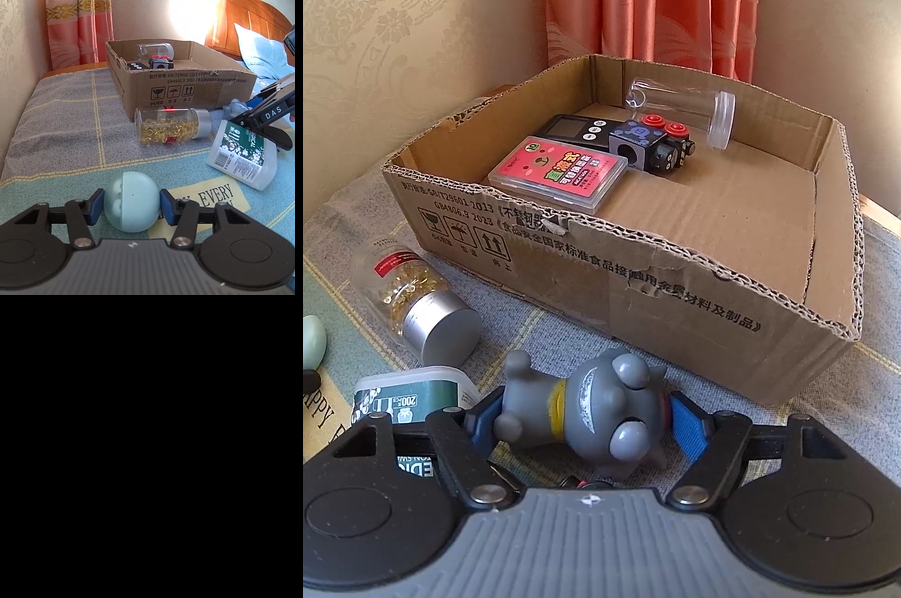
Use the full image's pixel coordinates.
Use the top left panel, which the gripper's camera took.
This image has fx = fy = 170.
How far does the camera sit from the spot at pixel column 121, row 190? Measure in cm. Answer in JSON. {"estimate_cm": 13.2}
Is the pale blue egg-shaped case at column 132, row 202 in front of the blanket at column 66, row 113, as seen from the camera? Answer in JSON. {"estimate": true}
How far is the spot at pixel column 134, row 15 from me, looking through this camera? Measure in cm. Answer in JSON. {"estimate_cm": 81.8}
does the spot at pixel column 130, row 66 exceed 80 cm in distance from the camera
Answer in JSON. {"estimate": false}
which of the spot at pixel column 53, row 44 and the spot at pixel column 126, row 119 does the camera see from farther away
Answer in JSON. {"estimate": "spot at pixel column 53, row 44"}
